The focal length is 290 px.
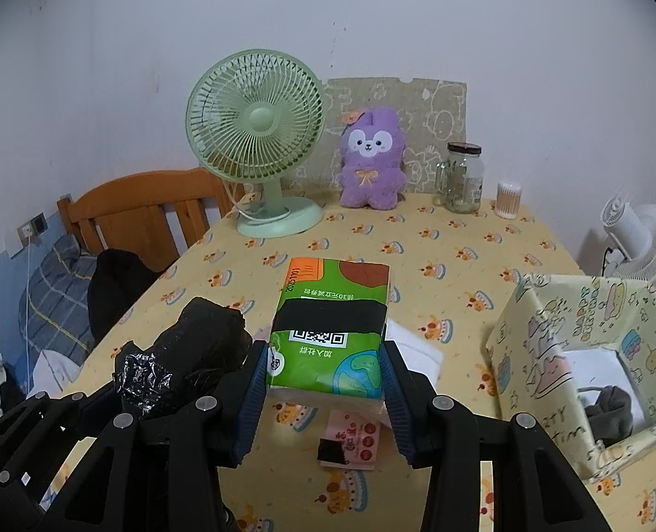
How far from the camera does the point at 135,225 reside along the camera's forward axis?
80.2cm

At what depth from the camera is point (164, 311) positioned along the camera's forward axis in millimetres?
339

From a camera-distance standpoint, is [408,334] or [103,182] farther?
[103,182]

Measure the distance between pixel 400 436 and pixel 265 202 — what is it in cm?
51.5

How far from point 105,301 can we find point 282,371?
785 millimetres

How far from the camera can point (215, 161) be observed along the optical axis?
0.387 metres

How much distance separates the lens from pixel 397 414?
0.263 ft

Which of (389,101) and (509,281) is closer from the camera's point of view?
(509,281)

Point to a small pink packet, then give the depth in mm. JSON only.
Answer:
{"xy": [354, 440], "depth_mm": 181}

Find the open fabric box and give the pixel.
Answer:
(605,356)

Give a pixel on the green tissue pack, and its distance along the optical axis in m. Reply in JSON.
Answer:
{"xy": [331, 324], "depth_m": 0.116}

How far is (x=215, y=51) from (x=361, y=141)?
1.445 ft

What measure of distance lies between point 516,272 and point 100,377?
1.845ft

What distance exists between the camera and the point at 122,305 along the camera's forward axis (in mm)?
637

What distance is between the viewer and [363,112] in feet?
1.807

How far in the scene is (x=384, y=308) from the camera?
0.122m

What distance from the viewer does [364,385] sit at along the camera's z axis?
9.8cm

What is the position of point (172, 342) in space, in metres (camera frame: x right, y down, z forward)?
(-0.066, 0.032, 0.107)

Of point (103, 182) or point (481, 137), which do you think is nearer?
point (481, 137)

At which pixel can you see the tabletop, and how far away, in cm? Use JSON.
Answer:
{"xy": [489, 235], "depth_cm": 44.7}

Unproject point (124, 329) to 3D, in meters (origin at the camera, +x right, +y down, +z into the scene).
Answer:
(-0.275, 0.084, 0.310)
